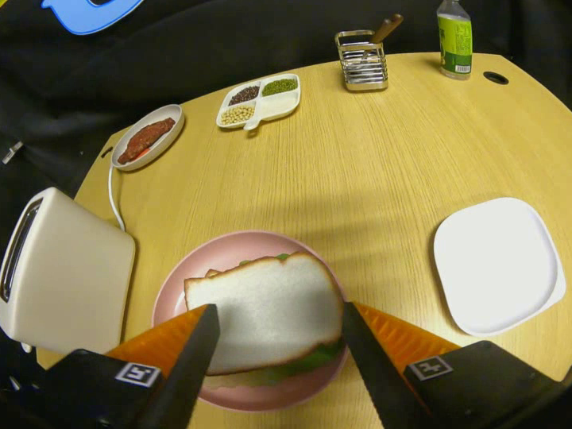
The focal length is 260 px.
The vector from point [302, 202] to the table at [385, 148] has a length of 13.7 centimetres.
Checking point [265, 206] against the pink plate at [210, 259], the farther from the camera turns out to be point [265, 206].
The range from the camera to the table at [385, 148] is 31.0 centimetres.
